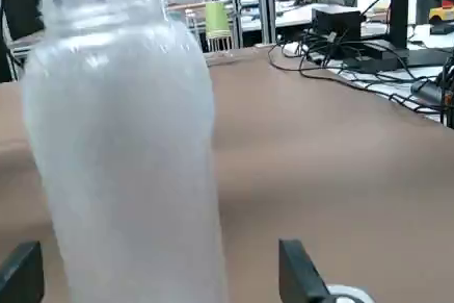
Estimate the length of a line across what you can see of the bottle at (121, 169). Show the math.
Physical size ≈ 7.5 cm
Endpoints: (41, 176), (210, 162)
Size in the image = sqrt((210 - 41)^2 + (176 - 162)^2) = 170 px
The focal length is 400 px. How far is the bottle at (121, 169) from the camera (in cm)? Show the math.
Distance from the camera = focal length * physical size / size in the image = 400 * 7.5 / 170 = 17.6 cm
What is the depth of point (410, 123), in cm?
59.5
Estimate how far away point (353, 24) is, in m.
1.032
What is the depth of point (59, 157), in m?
0.162
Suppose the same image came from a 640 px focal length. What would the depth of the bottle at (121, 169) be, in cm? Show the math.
Distance from the camera = focal length * physical size / size in the image = 640 * 7.5 / 170 = 28.2 cm
